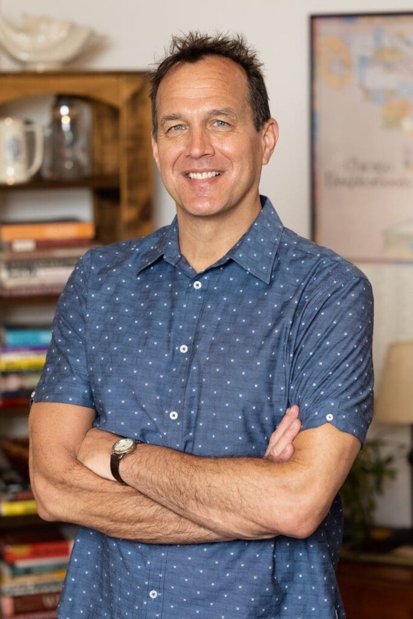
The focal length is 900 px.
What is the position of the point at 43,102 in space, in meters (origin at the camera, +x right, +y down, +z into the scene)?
(-0.55, -0.69, 3.04)

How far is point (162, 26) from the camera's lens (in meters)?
3.01

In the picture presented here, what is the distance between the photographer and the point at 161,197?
305 cm

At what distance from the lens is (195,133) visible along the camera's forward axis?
5.35ft

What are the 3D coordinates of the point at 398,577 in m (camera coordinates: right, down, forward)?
(0.58, 0.82, 2.76)

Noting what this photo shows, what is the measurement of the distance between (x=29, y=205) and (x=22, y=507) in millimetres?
1018

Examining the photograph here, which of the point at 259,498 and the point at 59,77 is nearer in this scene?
the point at 259,498

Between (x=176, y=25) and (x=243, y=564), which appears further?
(x=176, y=25)

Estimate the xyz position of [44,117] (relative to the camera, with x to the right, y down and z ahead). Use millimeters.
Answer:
(-546, -647, 3049)

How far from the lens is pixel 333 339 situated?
149 cm

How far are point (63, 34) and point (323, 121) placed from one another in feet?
2.91

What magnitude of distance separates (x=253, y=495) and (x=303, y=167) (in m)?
1.81

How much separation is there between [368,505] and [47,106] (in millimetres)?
1718

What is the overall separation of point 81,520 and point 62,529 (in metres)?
1.45

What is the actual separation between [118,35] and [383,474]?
1.70 meters

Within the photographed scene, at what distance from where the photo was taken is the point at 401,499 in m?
3.10

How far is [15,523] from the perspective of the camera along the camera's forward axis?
2.73 metres

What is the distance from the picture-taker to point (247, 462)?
145 centimetres

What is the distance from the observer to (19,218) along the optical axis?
3096 mm

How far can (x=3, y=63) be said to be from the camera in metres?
2.96

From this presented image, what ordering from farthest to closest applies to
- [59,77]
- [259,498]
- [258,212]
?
[59,77], [258,212], [259,498]

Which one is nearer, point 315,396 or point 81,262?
point 315,396

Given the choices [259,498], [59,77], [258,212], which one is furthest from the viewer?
[59,77]
